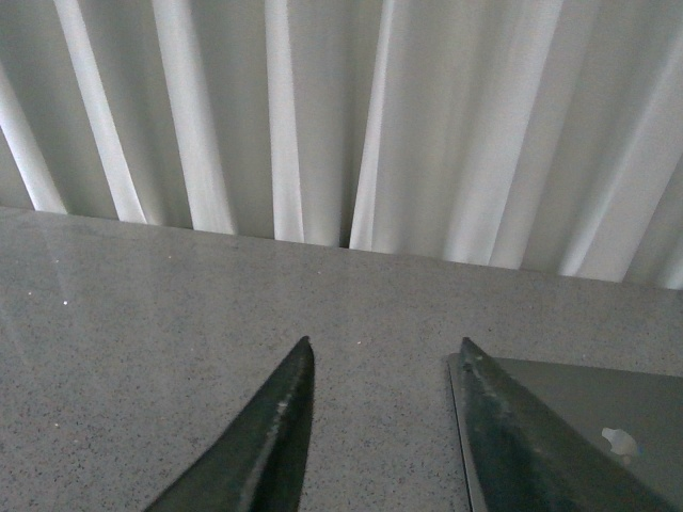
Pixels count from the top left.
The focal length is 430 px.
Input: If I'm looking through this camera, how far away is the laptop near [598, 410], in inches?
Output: Approx. 17.0 in
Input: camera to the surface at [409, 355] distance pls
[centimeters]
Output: Approx. 49.5 cm
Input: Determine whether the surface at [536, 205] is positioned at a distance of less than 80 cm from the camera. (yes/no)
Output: Yes
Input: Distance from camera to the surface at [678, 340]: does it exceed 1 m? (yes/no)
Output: No
